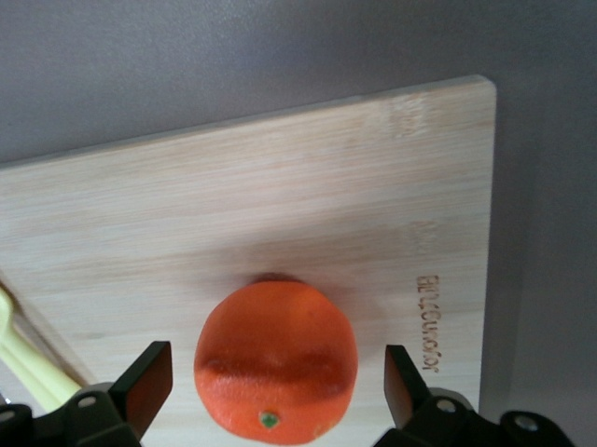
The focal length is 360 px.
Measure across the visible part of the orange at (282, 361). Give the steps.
Actual size ≈ 7.0 cm
Endpoints: (194, 361), (357, 361)
Size in the image = 357 − 194 = 163 px
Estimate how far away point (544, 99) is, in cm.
14.1
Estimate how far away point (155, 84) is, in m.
0.152
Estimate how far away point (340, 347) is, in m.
0.150
